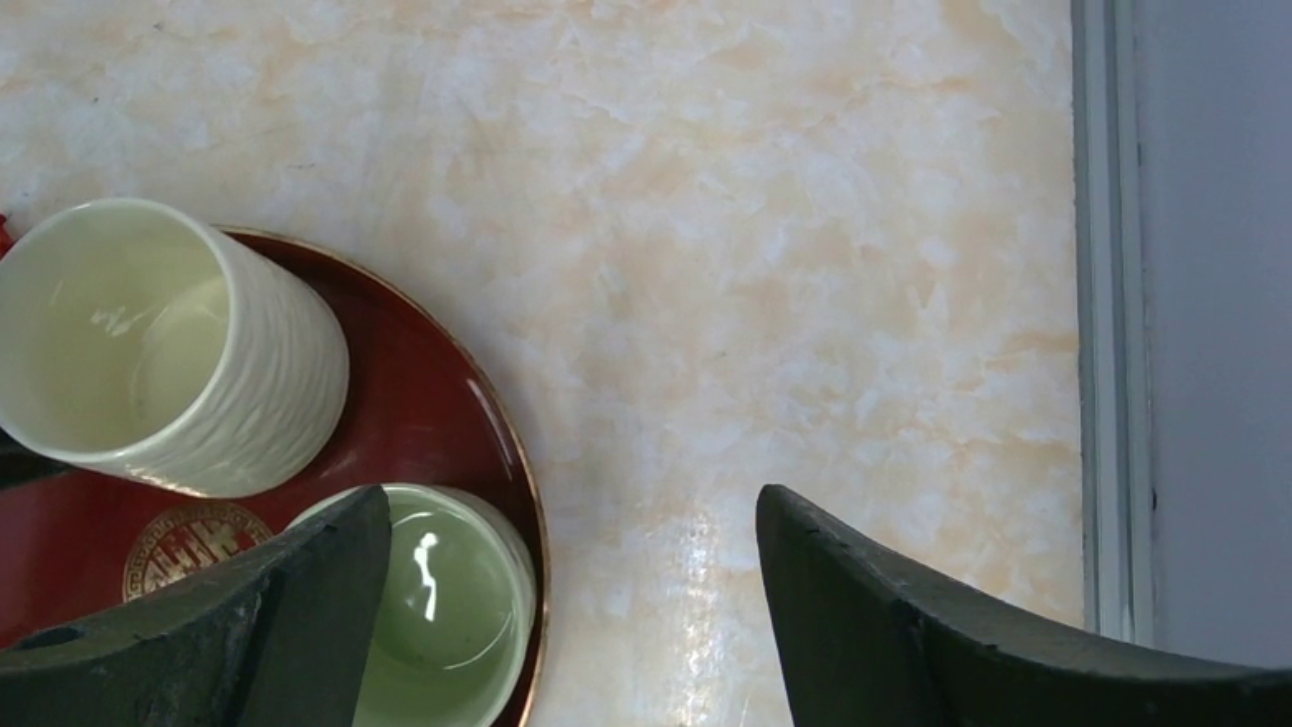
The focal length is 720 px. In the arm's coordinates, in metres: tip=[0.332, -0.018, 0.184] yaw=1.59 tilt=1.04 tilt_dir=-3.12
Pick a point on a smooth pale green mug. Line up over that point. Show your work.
Smooth pale green mug: at (453, 628)
Where the gripper would land: (576, 514)
Offset right in the image ≈ -0.051 m
Offset up in the image ≈ -0.048 m
Image right, in the arm's axes = (cos(yaw), sin(yaw)) = (cos(1.59), sin(1.59)) = (-0.019, 1.000)
Image up, in the arm's axes = (-sin(yaw), cos(yaw)) = (-1.000, -0.019)
Move = offset right × image right + offset up × image up = -0.051 × (-0.019, 1.000) + (-0.048) × (-1.000, -0.019) = (0.049, -0.050) m
Goal = tip + move = (0.332, -0.018) + (0.049, -0.050) = (0.381, -0.068) m
Distance to move = √(0.049² + (-0.050)²) = 0.070 m
Lined up before moving (within 0.02 m)? 0.070 ≥ 0.02, so no
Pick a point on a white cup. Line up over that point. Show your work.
White cup: at (161, 351)
Where the gripper would land: (576, 514)
Offset right in the image ≈ -0.162 m
Offset up in the image ≈ 0.060 m
Image right, in the arm's axes = (cos(yaw), sin(yaw)) = (cos(1.59), sin(1.59)) = (-0.019, 1.000)
Image up, in the arm's axes = (-sin(yaw), cos(yaw)) = (-1.000, -0.019)
Move = offset right × image right + offset up × image up = -0.162 × (-0.019, 1.000) + 0.060 × (-1.000, -0.019) = (-0.057, -0.163) m
Goal = tip + move = (0.332, -0.018) + (-0.057, -0.163) = (0.275, -0.181) m
Distance to move = √((-0.057)² + (-0.163)²) = 0.173 m
Lined up before moving (within 0.02 m)? 0.173 ≥ 0.02, so no
